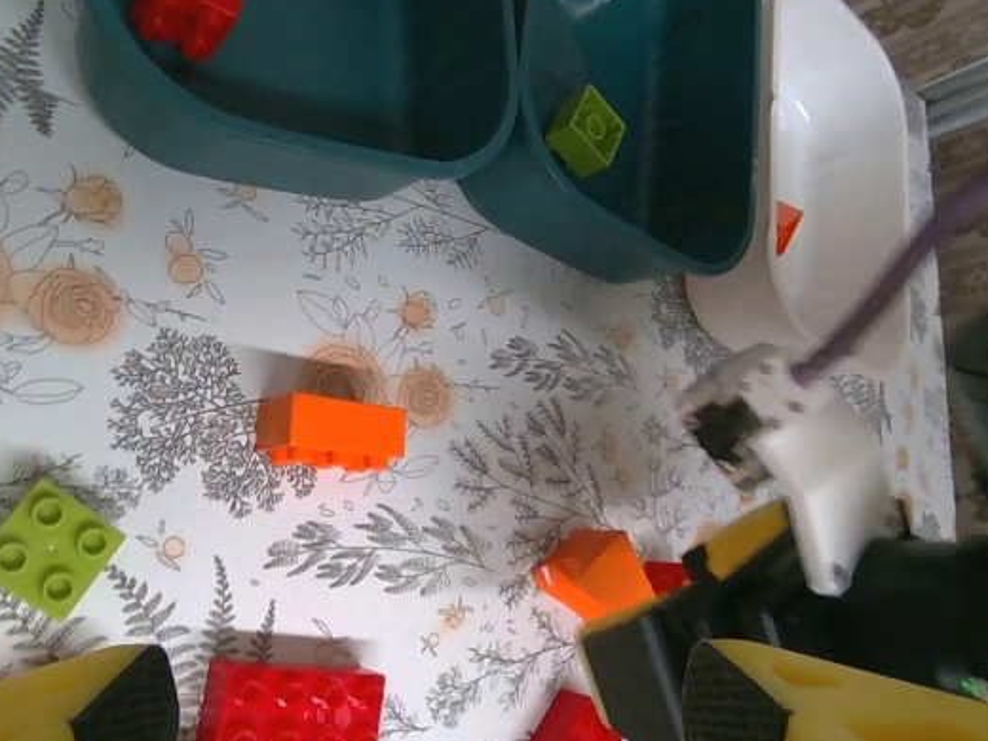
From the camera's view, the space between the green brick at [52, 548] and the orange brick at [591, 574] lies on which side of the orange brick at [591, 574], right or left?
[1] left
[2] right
[1] left
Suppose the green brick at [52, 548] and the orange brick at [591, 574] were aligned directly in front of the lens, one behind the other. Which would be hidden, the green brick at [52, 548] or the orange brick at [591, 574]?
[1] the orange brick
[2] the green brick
[1] the orange brick
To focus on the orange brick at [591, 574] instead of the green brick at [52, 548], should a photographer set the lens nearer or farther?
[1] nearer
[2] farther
[2] farther
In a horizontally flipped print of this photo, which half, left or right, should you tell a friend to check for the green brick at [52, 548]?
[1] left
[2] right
[2] right
